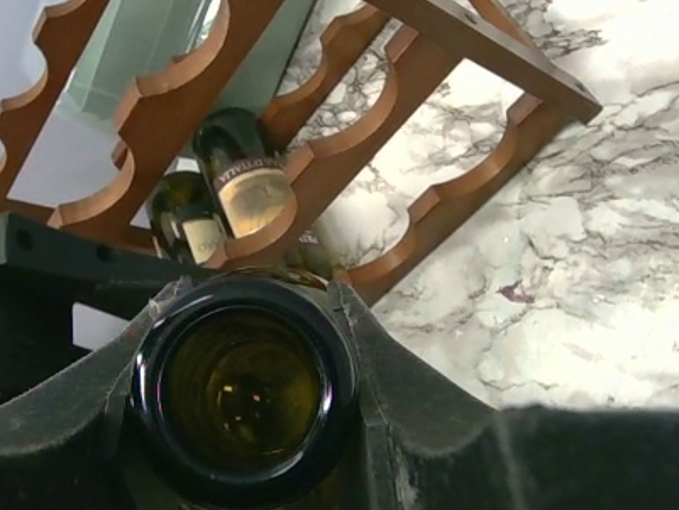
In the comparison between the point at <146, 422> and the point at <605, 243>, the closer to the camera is the point at <146, 422>.
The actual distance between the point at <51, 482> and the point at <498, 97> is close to 18.1 inches.
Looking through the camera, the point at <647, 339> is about 14.8 inches away.
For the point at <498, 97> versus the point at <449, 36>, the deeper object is the point at <498, 97>.
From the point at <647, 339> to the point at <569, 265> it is 2.5 inches.
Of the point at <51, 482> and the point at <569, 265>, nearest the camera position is the point at <51, 482>.
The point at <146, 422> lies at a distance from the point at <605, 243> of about 14.2 inches.
